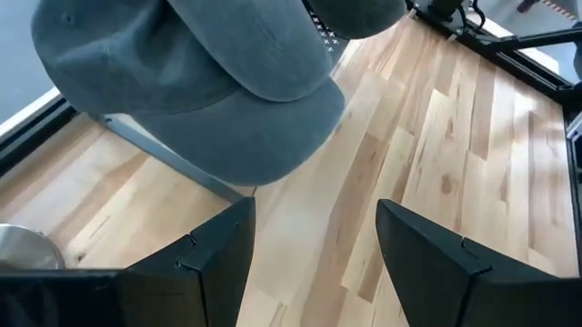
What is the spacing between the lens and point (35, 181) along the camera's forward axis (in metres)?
0.301

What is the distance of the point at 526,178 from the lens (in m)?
0.539

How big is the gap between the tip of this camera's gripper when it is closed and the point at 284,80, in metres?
0.147

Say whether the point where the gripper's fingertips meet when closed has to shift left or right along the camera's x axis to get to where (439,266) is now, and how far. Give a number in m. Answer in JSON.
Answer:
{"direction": "right", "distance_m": 0.024}

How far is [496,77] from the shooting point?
67.0 cm

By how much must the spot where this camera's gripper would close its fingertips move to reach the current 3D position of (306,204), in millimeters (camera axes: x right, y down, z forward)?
(7, 31, 271)

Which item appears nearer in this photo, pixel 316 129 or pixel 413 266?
pixel 413 266

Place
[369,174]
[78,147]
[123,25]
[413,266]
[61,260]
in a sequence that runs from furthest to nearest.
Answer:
1. [369,174]
2. [78,147]
3. [61,260]
4. [123,25]
5. [413,266]

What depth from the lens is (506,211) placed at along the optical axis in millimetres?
485

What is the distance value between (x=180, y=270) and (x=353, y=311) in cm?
32.9

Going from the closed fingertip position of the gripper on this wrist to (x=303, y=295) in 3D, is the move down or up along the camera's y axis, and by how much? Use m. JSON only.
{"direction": "down", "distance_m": 0.126}

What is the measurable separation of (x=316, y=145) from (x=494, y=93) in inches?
23.50

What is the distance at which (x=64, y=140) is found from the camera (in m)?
0.327

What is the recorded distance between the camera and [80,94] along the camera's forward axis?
8.65 inches

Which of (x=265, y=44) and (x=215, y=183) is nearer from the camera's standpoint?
(x=265, y=44)

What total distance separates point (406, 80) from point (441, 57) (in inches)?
5.86

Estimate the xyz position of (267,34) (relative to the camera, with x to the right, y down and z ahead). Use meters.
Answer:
(-0.018, -0.096, 0.215)

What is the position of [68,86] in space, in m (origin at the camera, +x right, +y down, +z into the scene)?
(-0.165, -0.059, 0.215)

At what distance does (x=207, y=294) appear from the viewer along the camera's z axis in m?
0.061

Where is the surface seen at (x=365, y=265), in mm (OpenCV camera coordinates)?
(90, 124, 367)

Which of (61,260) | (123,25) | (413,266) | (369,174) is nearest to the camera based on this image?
(413,266)

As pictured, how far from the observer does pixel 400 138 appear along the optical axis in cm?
48.8

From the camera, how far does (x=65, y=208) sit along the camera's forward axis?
29.8 cm

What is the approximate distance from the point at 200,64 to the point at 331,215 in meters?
0.251

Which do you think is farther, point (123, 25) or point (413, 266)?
point (123, 25)

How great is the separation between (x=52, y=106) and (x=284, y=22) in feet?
0.947

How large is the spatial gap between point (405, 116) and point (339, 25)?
24.8 cm
